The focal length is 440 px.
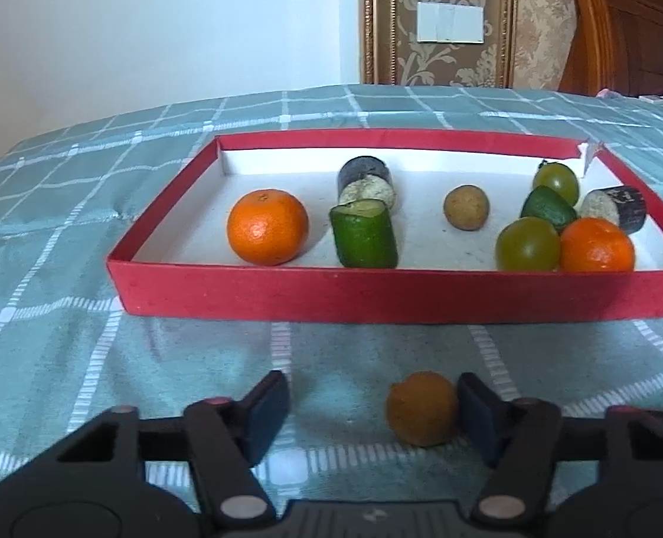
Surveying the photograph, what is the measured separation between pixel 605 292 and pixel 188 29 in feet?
2.764

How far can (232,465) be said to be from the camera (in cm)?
7.5

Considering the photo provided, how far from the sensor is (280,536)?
55 millimetres

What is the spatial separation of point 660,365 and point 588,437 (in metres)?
0.123

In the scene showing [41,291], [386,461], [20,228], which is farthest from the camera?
[20,228]

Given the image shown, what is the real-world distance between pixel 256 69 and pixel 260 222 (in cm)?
72.8

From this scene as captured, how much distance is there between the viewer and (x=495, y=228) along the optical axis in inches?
10.51

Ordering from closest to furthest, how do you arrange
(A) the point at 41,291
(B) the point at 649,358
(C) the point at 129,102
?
1. (B) the point at 649,358
2. (A) the point at 41,291
3. (C) the point at 129,102

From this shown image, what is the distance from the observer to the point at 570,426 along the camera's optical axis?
0.085 meters

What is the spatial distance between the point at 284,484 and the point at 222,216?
7.92 inches

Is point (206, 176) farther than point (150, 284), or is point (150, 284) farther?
point (206, 176)

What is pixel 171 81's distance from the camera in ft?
2.552

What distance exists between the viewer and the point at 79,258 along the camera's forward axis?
264mm

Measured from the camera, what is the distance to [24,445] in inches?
5.66

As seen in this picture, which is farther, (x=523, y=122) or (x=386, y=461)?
(x=523, y=122)

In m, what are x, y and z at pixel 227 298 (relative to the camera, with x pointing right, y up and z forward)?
(-0.048, -0.013, 0.197)

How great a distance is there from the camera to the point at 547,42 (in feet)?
3.244

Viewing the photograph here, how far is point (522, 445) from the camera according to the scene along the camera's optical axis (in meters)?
0.076

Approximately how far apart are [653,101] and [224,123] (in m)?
1.253

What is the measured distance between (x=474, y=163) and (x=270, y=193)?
18.4 centimetres

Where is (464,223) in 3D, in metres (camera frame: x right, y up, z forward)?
(0.079, 0.028, 0.256)

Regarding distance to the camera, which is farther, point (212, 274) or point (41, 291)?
point (41, 291)

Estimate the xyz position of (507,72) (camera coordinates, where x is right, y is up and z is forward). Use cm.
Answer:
(42.1, 48.7, 94.1)
